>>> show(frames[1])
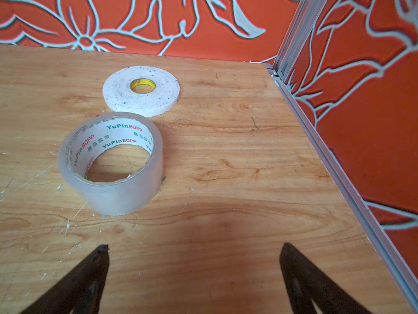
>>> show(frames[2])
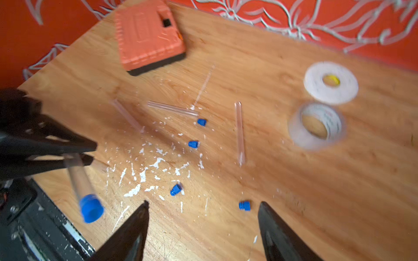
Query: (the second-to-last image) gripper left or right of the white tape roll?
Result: Right
